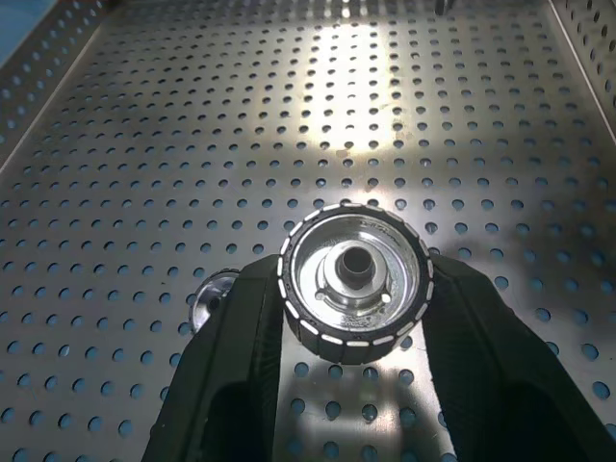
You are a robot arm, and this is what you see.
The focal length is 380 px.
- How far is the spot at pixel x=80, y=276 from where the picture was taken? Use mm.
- 203mm.
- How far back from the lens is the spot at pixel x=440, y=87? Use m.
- 0.247m.
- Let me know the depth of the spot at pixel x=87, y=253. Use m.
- 0.211m.
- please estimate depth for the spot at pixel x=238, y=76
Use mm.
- 278mm.
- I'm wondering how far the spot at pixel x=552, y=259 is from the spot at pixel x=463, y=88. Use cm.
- 12.9cm.
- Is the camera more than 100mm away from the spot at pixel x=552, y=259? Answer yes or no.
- Yes.
